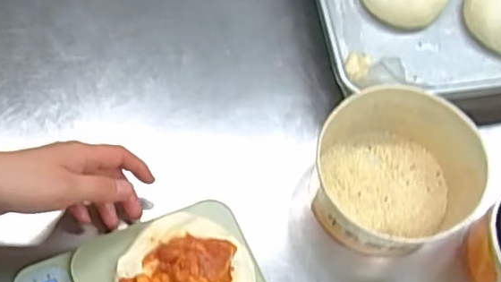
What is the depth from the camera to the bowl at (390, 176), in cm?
48.9
